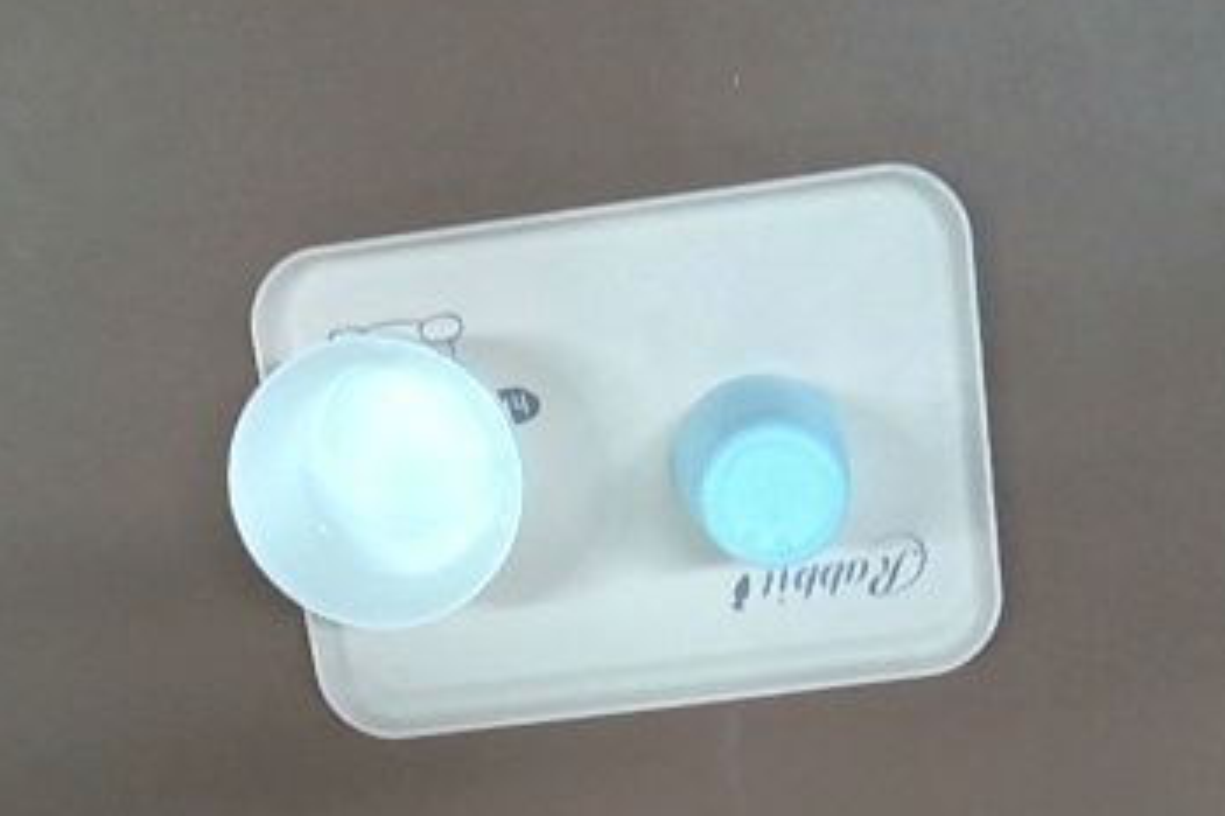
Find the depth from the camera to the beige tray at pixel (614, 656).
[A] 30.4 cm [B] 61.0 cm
B
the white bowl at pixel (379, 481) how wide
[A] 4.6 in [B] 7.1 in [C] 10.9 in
A
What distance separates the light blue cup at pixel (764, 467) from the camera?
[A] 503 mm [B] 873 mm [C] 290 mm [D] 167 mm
A
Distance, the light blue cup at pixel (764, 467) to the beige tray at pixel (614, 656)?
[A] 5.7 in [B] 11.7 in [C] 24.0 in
A
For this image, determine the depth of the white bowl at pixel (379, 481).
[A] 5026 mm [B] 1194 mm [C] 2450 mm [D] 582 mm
D
